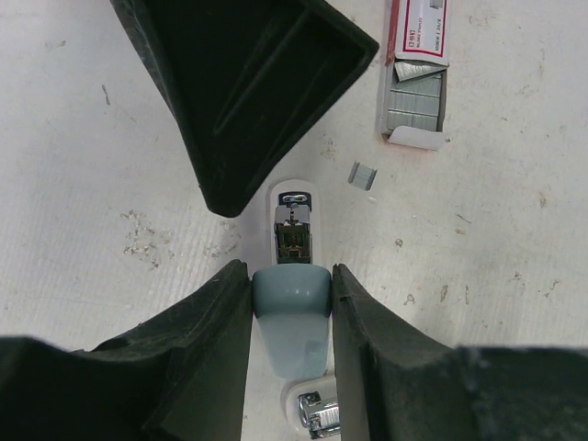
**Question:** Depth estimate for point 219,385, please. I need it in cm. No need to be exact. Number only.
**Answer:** 9

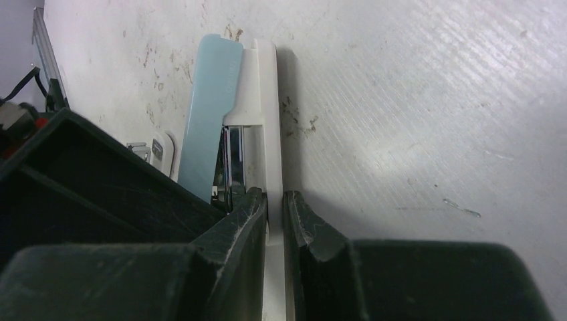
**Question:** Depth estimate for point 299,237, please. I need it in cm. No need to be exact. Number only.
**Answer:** 8

